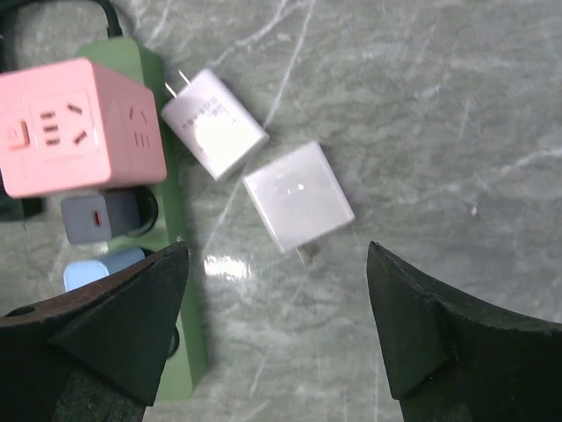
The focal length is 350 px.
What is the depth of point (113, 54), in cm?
22.0
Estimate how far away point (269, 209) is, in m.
0.220
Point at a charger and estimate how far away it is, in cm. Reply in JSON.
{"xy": [217, 129], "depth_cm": 22.2}
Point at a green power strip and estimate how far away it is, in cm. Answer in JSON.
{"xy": [121, 54], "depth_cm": 21.9}
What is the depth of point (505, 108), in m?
0.227
